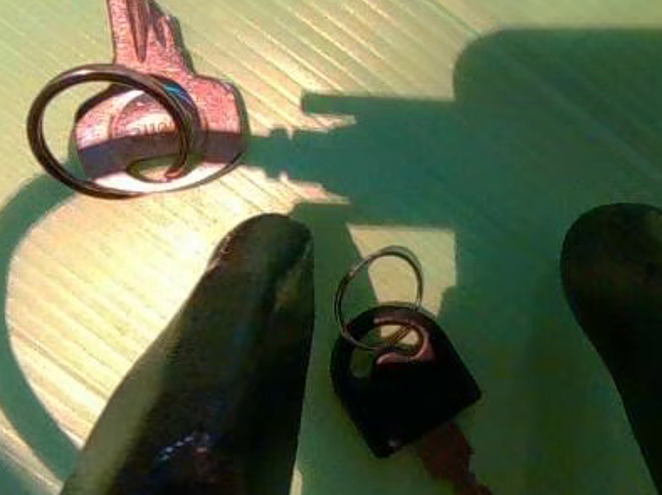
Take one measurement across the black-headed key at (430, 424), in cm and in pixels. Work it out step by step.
True size ≈ 1.9 cm
Endpoints: (379, 456), (480, 393)
Size in the image = sqrt((480 - 379)^2 + (456 - 393)^2) = 119 px
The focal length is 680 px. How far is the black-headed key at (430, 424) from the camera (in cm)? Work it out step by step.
Depth = focal length * true size / size in the image = 680 * 1.9 / 119 = 10.9 cm
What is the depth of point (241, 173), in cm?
11.5
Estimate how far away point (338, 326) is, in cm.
11.3
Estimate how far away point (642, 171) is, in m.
0.12
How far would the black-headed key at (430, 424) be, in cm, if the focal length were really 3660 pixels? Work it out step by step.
Depth = focal length * true size / size in the image = 3660 * 1.9 / 119 = 58.4 cm
